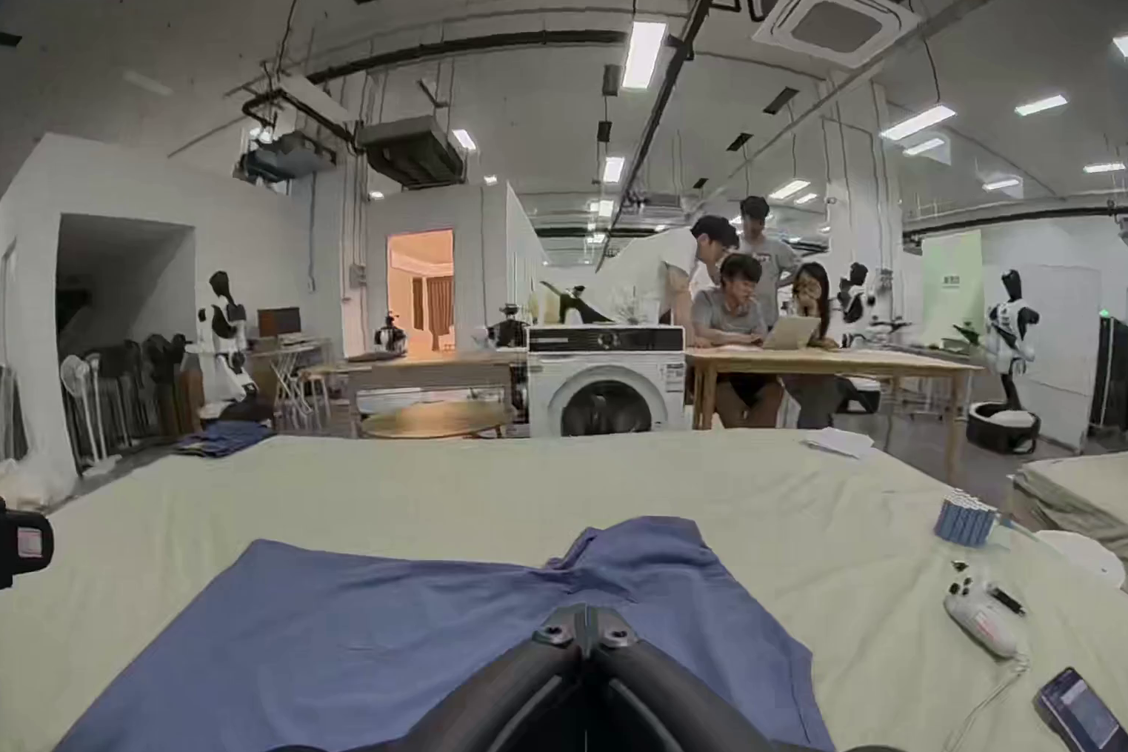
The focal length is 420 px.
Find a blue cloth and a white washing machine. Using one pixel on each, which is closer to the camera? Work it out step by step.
Blue cloth: pixel (301, 647), depth: about 31.3 cm
White washing machine: pixel (592, 378), depth: about 152.7 cm
Depths: 31.3 < 152.7
Closer to the camera: blue cloth
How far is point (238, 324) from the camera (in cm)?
288.8
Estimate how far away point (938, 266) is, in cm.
361.3
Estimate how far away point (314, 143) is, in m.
4.04
